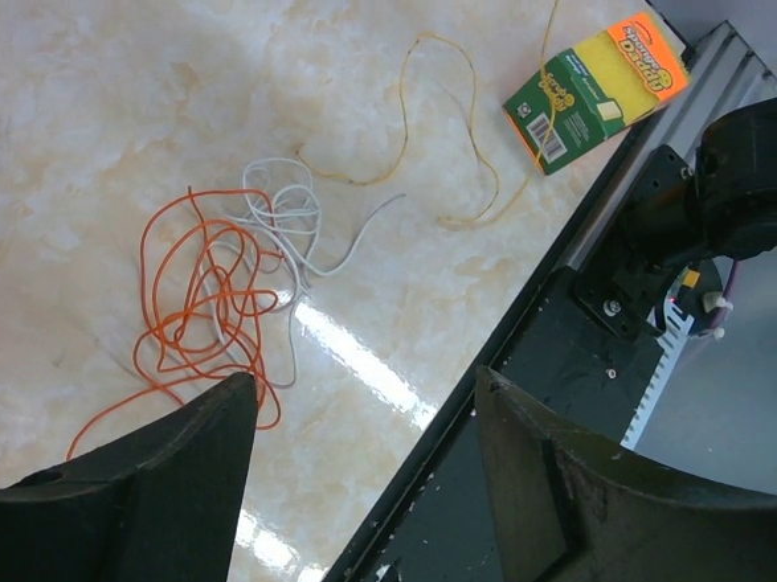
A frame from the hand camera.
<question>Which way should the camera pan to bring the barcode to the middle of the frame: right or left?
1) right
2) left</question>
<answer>1</answer>
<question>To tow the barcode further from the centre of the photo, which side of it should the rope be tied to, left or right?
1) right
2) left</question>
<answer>1</answer>
